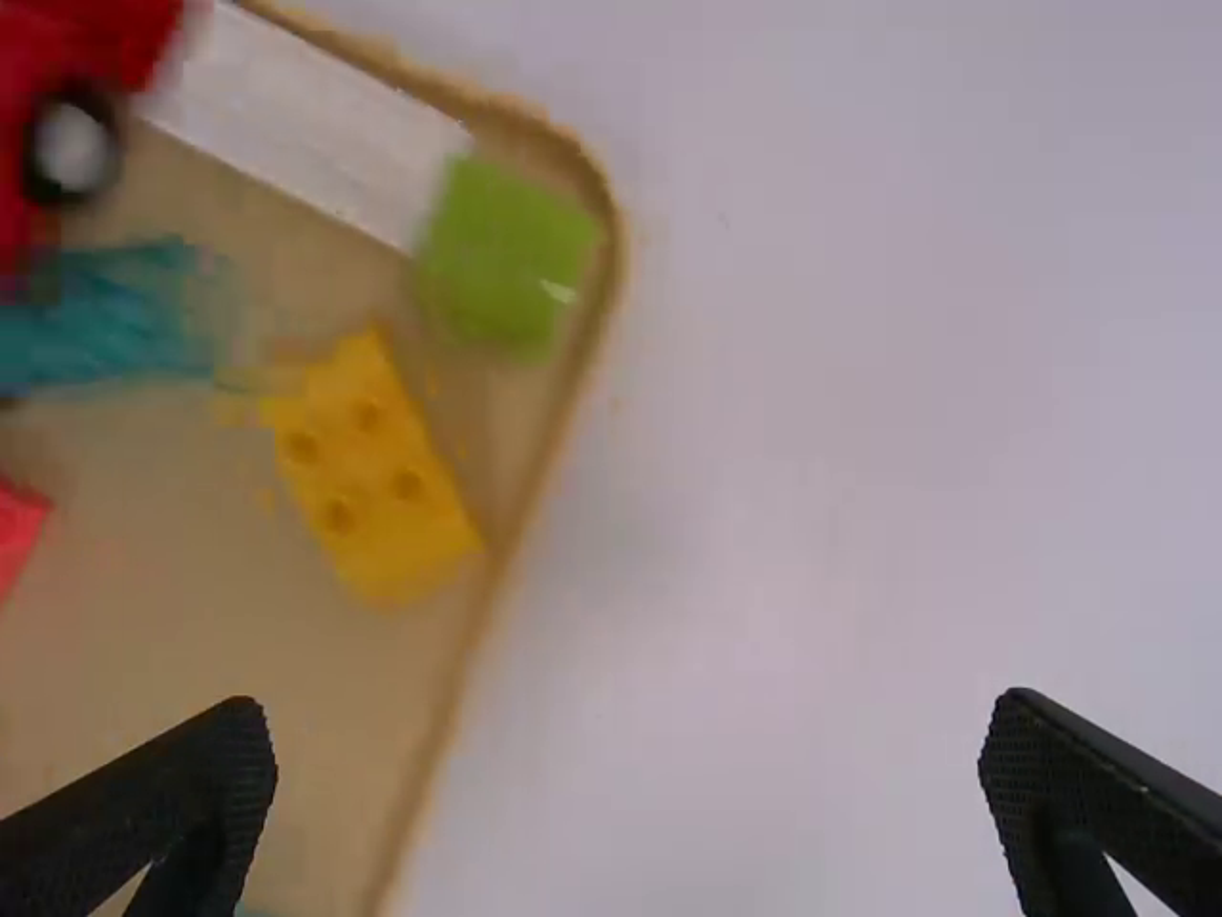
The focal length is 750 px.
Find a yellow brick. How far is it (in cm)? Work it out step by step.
Pixel: (377, 467)
Endpoints: (298, 508), (432, 442)
Size in the image = sqrt((432 - 298)^2 + (508 - 442)^2) = 149 px
True size: about 3.3 cm
Depth = focal length * true size / size in the image = 750 * 3.3 / 149 = 16.6 cm
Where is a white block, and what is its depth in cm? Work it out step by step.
Pixel: (296, 117)
Endpoints: (272, 187), (339, 60)
Size in the image = sqrt((339 - 272)^2 + (187 - 60)^2) = 144 px
True size: about 3.2 cm
Depth = focal length * true size / size in the image = 750 * 3.2 / 144 = 16.7 cm
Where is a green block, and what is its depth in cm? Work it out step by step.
Pixel: (503, 256)
Endpoints: (425, 231), (579, 286)
Size in the image = sqrt((579 - 425)^2 + (286 - 231)^2) = 164 px
True size: about 3.5 cm
Depth = focal length * true size / size in the image = 750 * 3.5 / 164 = 16.0 cm
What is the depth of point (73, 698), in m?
0.179
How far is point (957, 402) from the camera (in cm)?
20.2
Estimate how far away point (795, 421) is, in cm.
19.7
